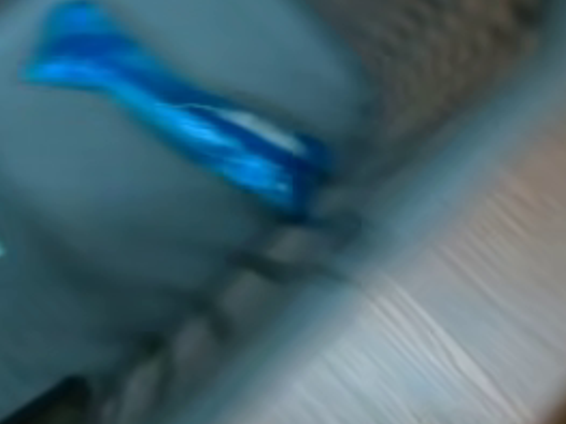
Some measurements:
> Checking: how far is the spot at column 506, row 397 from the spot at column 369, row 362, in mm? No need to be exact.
103 millimeters
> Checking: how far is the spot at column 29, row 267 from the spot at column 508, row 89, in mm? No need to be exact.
336 millimeters
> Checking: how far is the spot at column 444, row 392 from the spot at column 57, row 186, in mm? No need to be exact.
296 millimeters
